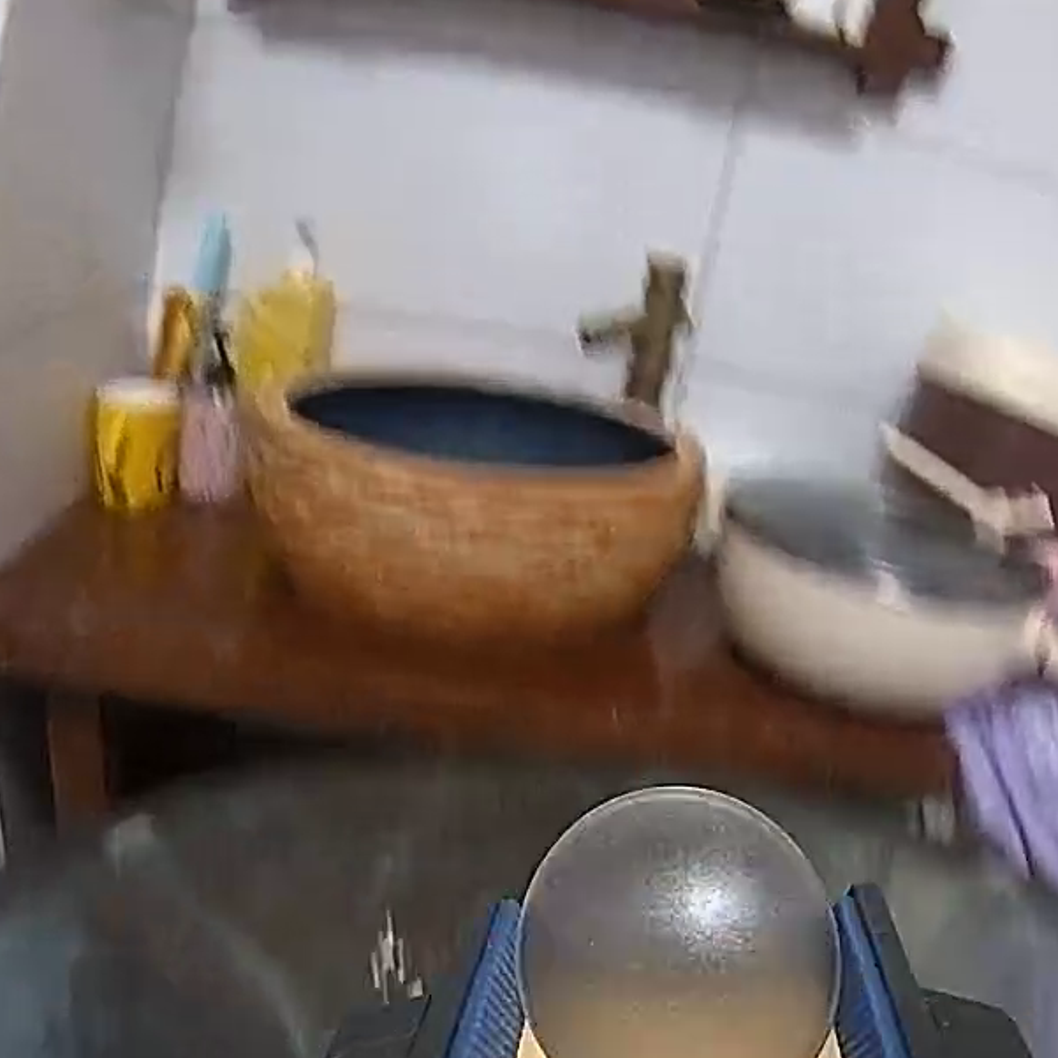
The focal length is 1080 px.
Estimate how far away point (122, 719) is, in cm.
77.3
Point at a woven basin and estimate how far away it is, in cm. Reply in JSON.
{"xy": [425, 506], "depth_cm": 72.0}
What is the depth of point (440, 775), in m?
0.650
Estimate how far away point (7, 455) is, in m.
0.755
